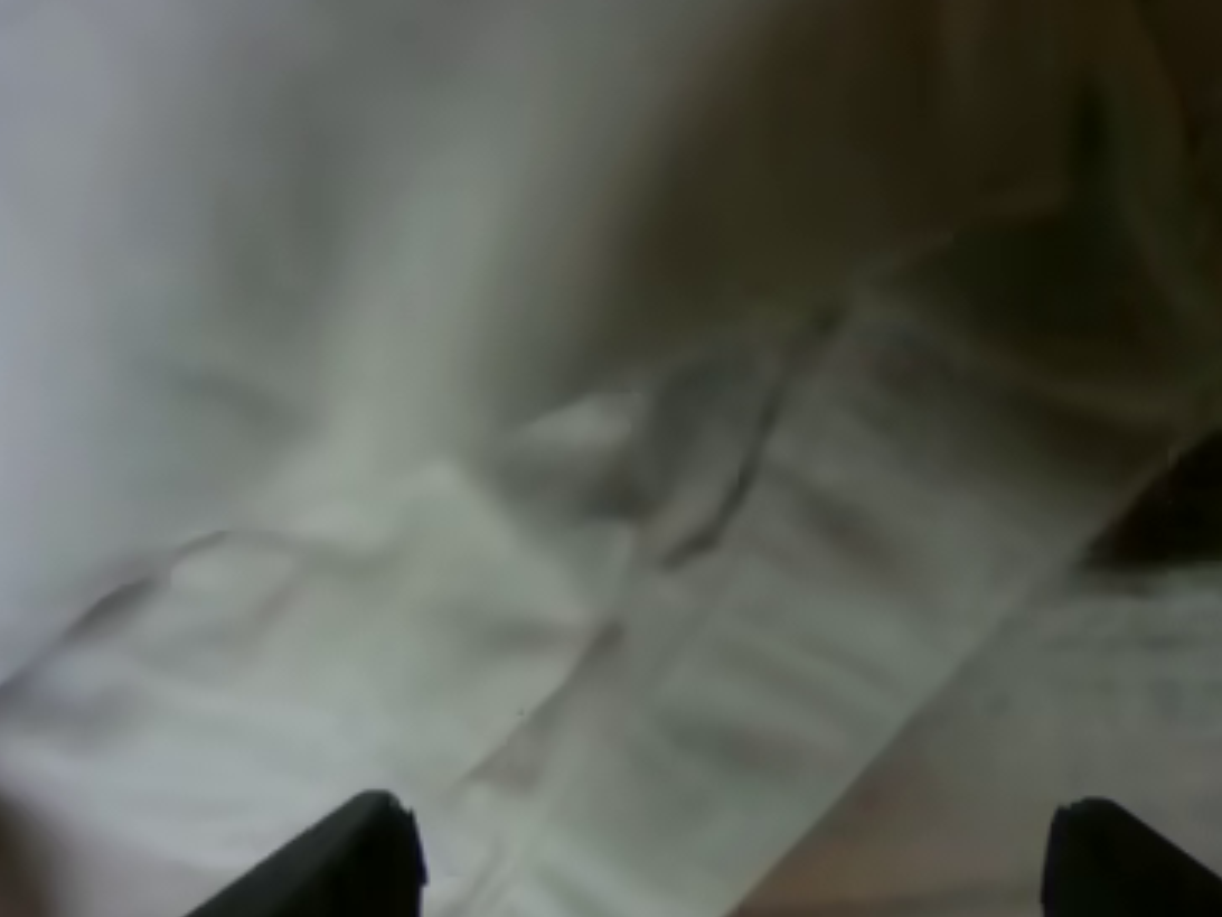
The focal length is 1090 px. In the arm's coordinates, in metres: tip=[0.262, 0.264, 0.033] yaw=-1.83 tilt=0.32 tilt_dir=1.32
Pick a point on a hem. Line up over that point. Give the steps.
Hem: pixel (773, 559)
Spot straight below the gripper: (830, 631)
Offset right in the picture ≈ -0.007 m
Offset up in the picture ≈ 0.008 m
Picture right, in the arm's axes = (cos(yaw), sin(yaw)) = (cos(-1.83), sin(-1.83)) = (-0.256, -0.967)
Picture up, in the arm's axes = (-sin(yaw), cos(yaw)) = (0.967, -0.256)
Move = offset right · picture right + offset up · picture up = -0.007 · (-0.256, -0.967) + 0.008 · (0.967, -0.256) = (0.010, 0.005) m
Target = tip + move = (0.262, 0.264) + (0.010, 0.005) = (0.272, 0.269) m
Length of the move = √(0.010² + 0.005²) = 0.011 m
Already lined up (within 0.02 m)? 0.011 < 0.02, so yes
